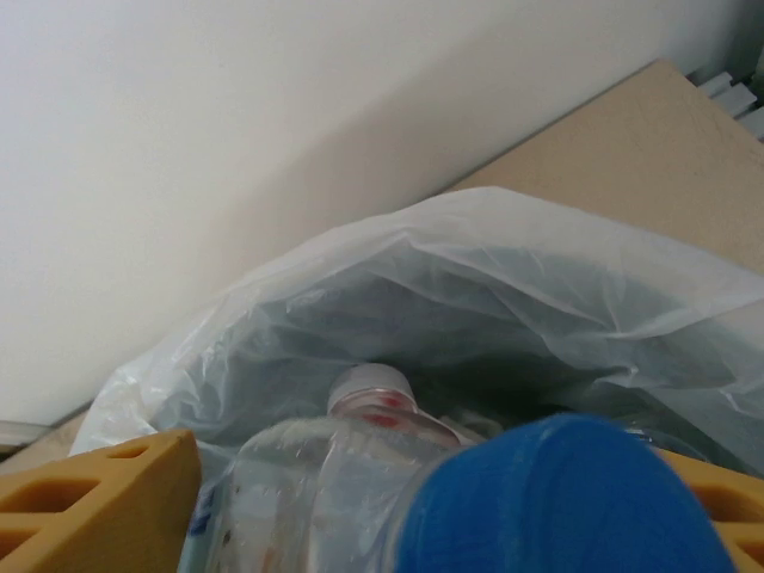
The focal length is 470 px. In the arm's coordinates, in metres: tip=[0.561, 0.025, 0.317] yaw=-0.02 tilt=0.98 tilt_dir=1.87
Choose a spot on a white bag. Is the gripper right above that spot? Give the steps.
White bag: pixel (627, 297)
Spot straight below the gripper: (555, 491)
Gap right in the image ≈ 0.052 m
Gap up in the image ≈ 0.039 m
Image right, in the arm's axes = (cos(yaw), sin(yaw)) = (cos(-0.02), sin(-0.02)) = (1.000, -0.020)
Image up, in the arm's axes = (-sin(yaw), cos(yaw)) = (0.020, 1.000)
Move = gap right × image right + gap up × image up = 0.052 × (1.000, -0.020) + 0.039 × (0.020, 1.000) = (0.053, 0.038) m
Goal = tip + move = (0.561, 0.025) + (0.053, 0.038) = (0.614, 0.063) m
Length of the move = √(0.053² + 0.038²) = 0.065 m
Lined up (within 0.02 m)? 0.065 ≥ 0.02, so no
